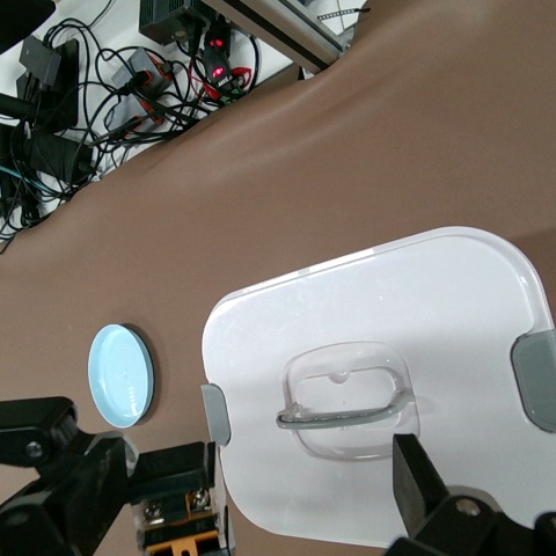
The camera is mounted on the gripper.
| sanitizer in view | No. |
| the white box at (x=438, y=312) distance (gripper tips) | 20.8 cm. |
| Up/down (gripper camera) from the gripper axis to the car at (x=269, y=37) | Not in frame. |
